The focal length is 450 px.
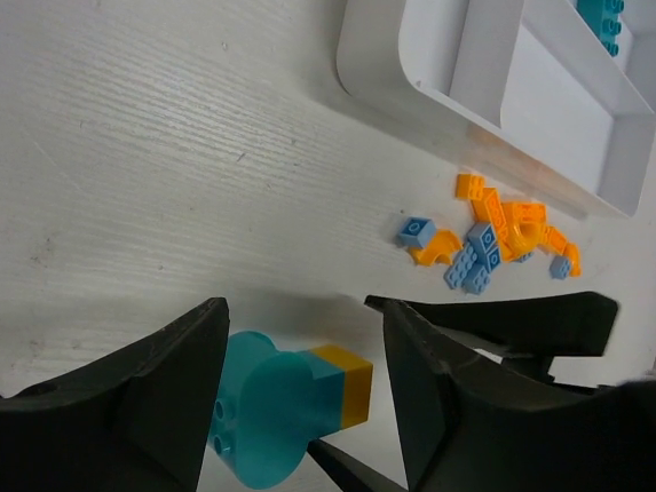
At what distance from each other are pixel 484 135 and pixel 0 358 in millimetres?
242

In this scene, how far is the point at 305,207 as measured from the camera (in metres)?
0.224

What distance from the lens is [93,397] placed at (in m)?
0.067

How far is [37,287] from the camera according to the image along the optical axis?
0.156 metres

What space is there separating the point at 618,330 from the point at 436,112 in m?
0.477

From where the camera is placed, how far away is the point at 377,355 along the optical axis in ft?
0.895

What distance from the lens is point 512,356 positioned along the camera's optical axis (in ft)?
0.682

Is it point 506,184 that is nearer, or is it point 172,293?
point 172,293

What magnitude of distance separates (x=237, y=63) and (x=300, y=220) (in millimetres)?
76

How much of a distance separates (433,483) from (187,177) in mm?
146

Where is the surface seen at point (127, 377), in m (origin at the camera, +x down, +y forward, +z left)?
(0.024, 0.082, 0.037)

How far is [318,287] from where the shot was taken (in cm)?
23.6

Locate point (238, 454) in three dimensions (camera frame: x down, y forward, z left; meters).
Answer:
(0.087, 0.183, 0.037)

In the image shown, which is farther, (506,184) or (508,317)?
(506,184)

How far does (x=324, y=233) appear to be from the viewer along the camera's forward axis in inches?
9.18

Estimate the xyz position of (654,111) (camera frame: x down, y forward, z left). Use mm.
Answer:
(-125, 414, -303)

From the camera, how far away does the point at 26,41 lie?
0.145 meters

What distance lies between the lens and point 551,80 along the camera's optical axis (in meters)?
0.348

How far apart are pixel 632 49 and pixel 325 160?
39.2cm

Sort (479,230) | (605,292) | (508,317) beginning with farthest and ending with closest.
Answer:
(605,292) > (479,230) > (508,317)

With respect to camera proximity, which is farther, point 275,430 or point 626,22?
point 626,22

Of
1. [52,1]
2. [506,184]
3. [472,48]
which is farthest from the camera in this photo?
[506,184]

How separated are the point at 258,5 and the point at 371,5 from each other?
0.165 feet
